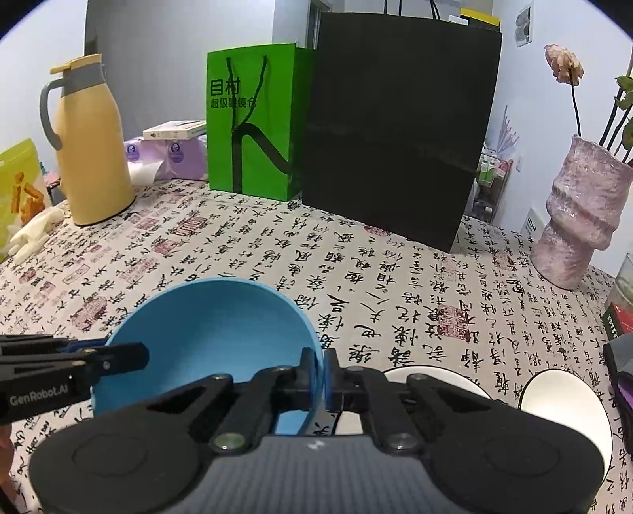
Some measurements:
The point at (182, 318) — depth, in cm?
~19.3 centimetres.
Measure the straight-line distance from the point at (100, 316) to the point at (348, 279). I need it in cm.
~29.9 centimetres.
Which is further into the scene, the point at (203, 112) or the point at (348, 279)?
The point at (203, 112).
What is the direct line distance between the point at (563, 367) and the point at (107, 188), in cm?
~74.5 centimetres.
What is the direct line distance between the point at (203, 112) and the point at (443, 346), in cm?
~325.5 centimetres.
Which sits in front relative to the camera, the point at (100, 316) or the point at (107, 188)?
The point at (100, 316).
Let me know the depth of the point at (443, 346). I need it in cm.
~27.7 centimetres.
Estimate depth: the point at (563, 367). I need it in cm.
~24.9 centimetres.
